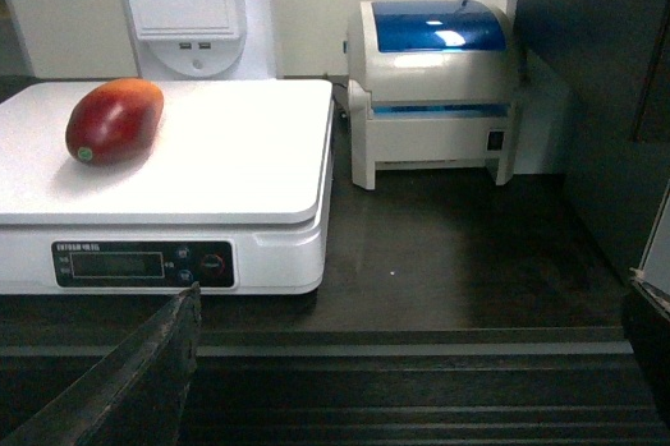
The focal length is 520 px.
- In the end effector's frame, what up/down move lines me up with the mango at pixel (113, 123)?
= down 82 millimeters
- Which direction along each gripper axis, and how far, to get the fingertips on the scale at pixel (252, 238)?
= left 85 millimeters; down 144 millimeters; forward 219 millimeters
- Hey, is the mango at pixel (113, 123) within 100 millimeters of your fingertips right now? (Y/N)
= N
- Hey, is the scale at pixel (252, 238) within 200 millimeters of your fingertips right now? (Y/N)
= N
